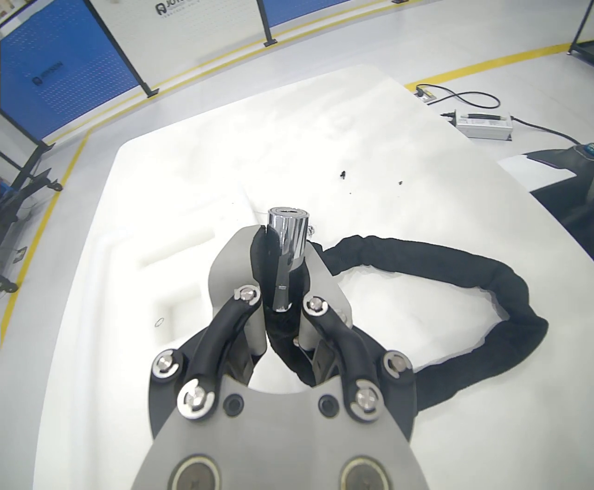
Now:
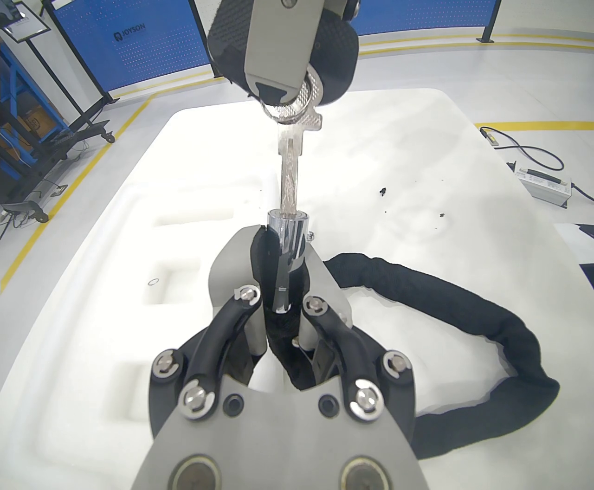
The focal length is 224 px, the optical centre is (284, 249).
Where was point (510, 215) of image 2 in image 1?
[460, 166]
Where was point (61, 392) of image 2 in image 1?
[103, 450]
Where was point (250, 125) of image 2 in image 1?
[202, 140]
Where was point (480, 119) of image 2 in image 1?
[414, 78]
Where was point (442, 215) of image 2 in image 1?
[400, 183]
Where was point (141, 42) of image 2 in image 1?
[62, 81]
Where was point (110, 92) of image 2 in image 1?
[44, 139]
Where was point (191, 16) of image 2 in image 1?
[108, 42]
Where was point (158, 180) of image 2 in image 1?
[126, 219]
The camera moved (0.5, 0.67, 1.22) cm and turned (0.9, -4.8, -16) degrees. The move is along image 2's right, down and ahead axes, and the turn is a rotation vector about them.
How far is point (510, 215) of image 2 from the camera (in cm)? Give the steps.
Same point in image 1: (460, 166)
Lens distortion: too large to triangulate
Depth by eye ≈ 24.4 cm
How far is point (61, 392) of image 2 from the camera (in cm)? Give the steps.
Same point in image 1: (103, 450)
Lens distortion: too large to triangulate
Depth by eye ≈ 16.0 cm
